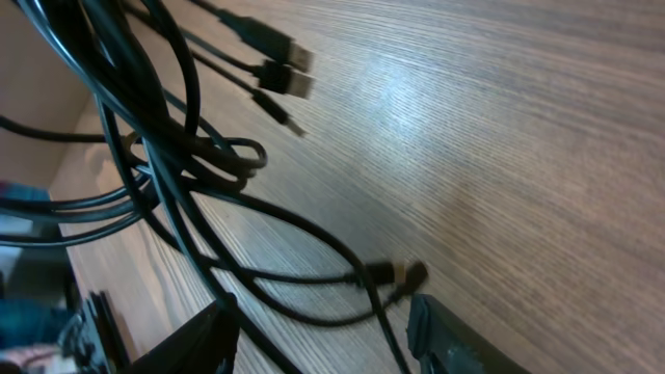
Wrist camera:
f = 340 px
- If you measured straight from point 538,240 to point 467,213 with a ruler, what would you get? Give it in mm. Use a full sentence.
- The direct distance between point 538,240 and point 467,213 works out to 43 millimetres.
- Give the depth of point 440,312 relative to the camera. Give it in mm. Use a full sentence.
- The camera is separated from point 440,312 by 80 millimetres.
- What distance is point 140,295 from the camera at? Give it in mm. Use a full sentence.
- Point 140,295 is at a depth of 433 millimetres.
- Please determine whether point 115,74 is closer to the camera than point 29,31. Reply YES or NO.
- YES
- I want to know how far point 614,97 is from the camera. Give it in mm. Use a full sentence.
- From the viewpoint of this photo, point 614,97 is 187 millimetres away.
- Estimate depth: point 467,213. Give it in mm. Use a full sentence.
- Point 467,213 is at a depth of 221 millimetres.
- From where this photo was taken, how far away is point 538,240? Give it in mm. Use a full sentence.
- The camera sees point 538,240 at a depth of 195 millimetres.
